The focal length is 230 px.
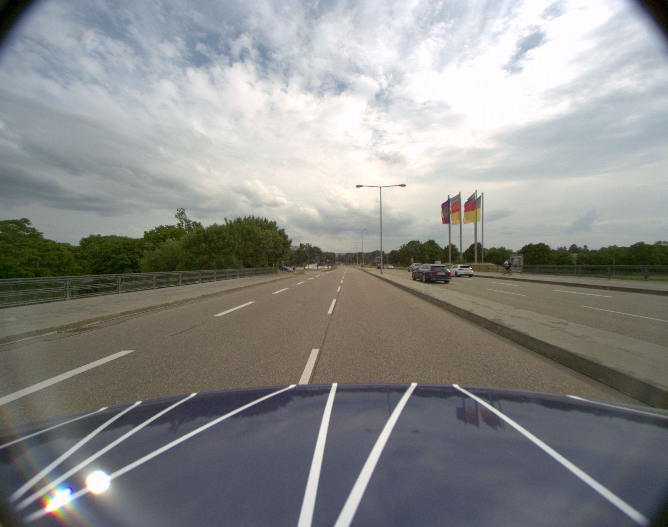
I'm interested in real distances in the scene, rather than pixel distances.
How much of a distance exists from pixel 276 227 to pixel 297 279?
13785mm

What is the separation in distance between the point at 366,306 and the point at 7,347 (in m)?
9.36

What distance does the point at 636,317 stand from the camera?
23.3 feet

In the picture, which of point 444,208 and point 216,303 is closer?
point 216,303

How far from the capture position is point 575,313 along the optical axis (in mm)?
7620

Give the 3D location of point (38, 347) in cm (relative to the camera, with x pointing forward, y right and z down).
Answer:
(548, -693, 189)

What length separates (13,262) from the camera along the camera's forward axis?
34712mm

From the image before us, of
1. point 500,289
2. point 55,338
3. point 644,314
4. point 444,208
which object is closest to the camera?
point 55,338

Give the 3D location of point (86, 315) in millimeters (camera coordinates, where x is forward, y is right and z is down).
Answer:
(7960, -8448, 1677)

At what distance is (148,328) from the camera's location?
271 inches

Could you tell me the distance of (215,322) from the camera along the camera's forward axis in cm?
733

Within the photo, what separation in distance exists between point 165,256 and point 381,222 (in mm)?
33483

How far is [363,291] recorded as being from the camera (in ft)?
44.6

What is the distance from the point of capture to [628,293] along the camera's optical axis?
41.5 feet

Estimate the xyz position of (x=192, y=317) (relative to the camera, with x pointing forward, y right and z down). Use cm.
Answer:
(821, -499, 179)

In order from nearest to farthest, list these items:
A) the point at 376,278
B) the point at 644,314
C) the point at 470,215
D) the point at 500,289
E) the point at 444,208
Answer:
the point at 644,314, the point at 500,289, the point at 376,278, the point at 470,215, the point at 444,208

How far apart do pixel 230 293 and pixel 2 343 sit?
32.0ft

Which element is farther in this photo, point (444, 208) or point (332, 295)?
point (444, 208)

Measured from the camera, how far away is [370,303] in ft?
31.6

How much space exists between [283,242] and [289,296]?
2374 cm

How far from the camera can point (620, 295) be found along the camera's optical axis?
12.3m

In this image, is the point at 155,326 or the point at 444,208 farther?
the point at 444,208

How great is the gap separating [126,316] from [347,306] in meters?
7.74
